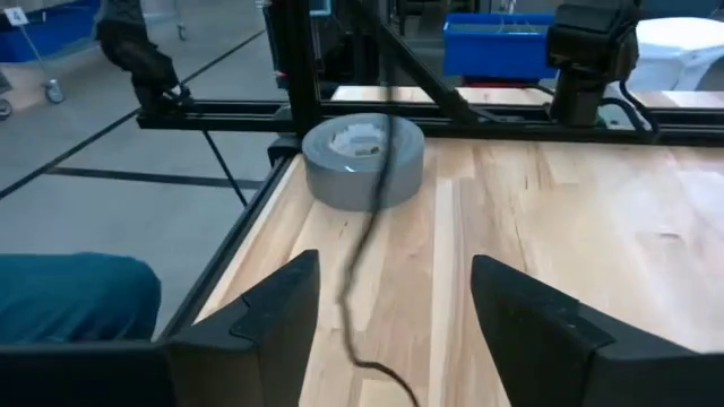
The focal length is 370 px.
Check the distance from my fingertips to the wide grey tape roll.
33.6 cm
